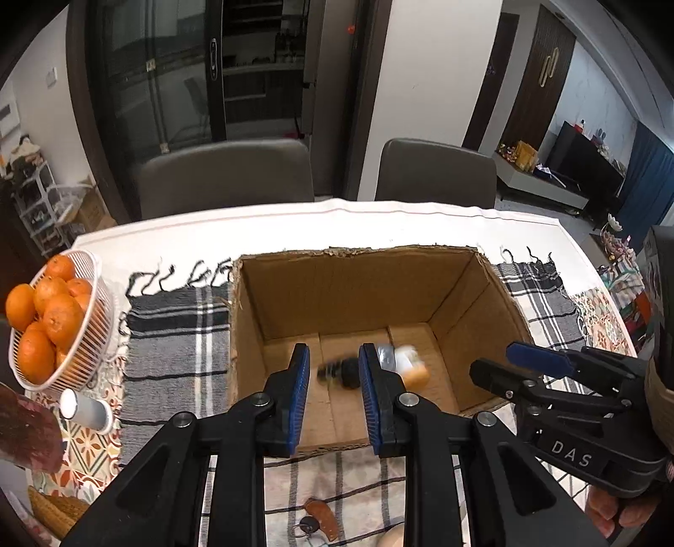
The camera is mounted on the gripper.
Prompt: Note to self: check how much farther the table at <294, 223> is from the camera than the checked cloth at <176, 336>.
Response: 154 mm

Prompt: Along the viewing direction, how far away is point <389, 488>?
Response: 216 mm

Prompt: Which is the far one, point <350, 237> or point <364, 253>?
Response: point <350, 237>

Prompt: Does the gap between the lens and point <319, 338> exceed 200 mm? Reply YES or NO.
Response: YES

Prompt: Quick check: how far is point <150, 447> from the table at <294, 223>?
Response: 433 mm

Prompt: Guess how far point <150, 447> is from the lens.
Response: 48 mm

